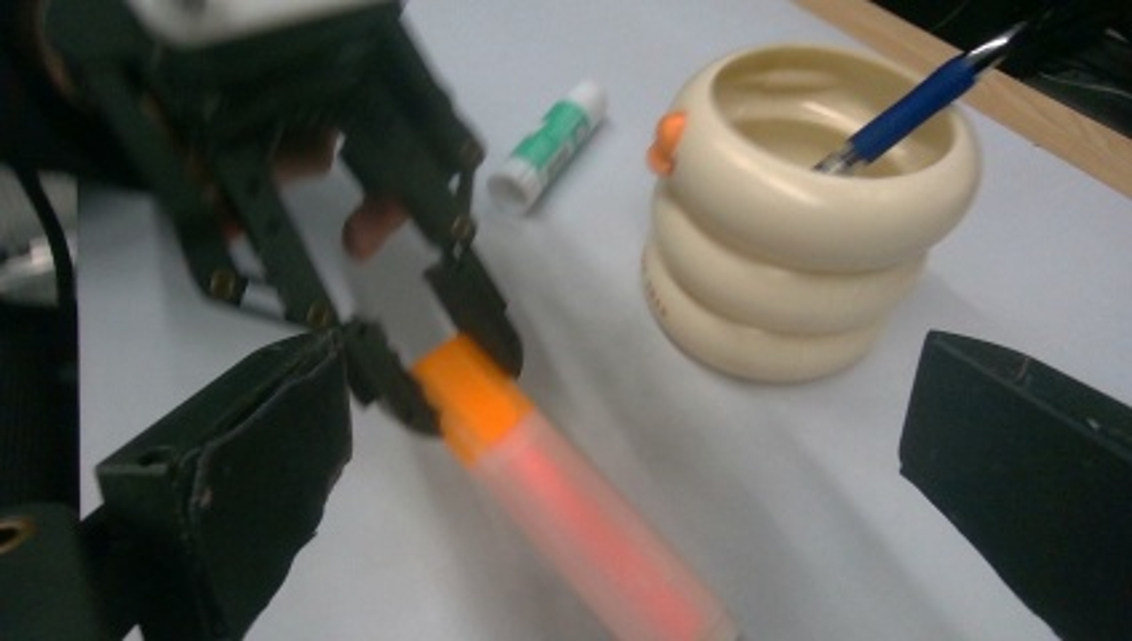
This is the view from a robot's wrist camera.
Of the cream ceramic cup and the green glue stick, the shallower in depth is the cream ceramic cup.
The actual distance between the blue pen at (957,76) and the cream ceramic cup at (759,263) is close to 0.08m.
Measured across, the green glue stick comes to 0.02m.
